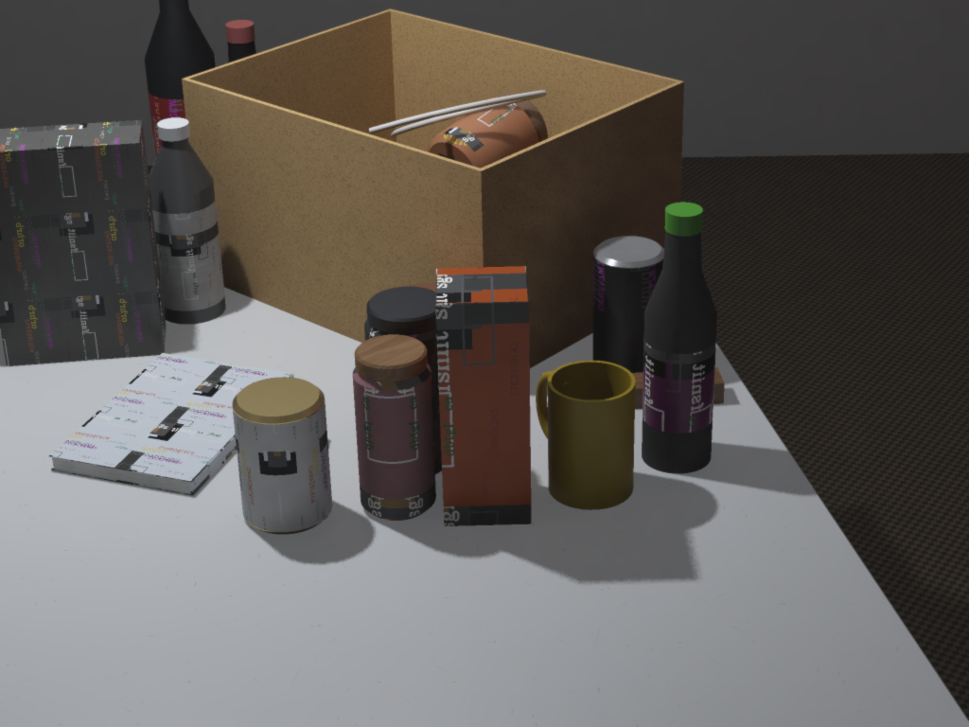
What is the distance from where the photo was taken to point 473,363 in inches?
55.40

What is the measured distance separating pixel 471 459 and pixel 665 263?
8.88 inches

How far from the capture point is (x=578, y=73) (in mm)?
1852

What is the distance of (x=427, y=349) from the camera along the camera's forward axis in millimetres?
1484

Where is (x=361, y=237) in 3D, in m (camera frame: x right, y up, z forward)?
(-0.116, 0.120, 1.714)

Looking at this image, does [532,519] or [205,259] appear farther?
[205,259]

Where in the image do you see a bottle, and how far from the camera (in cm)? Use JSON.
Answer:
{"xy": [185, 229], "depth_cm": 177.0}

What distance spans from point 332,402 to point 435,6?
2.827 m

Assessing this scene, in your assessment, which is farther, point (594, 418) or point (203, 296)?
point (203, 296)

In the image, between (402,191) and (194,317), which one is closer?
(402,191)

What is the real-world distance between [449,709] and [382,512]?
24.9cm

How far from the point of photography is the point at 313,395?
1.451m

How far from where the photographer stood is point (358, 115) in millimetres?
2013

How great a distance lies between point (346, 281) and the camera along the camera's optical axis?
175.4 centimetres

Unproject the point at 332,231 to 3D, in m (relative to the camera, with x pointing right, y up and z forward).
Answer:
(-0.146, 0.127, 1.740)

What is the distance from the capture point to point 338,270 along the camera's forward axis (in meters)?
1.756

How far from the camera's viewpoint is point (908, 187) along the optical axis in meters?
4.312

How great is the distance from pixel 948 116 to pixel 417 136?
8.942 feet

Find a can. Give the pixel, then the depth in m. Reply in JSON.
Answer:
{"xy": [623, 297], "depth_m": 1.648}
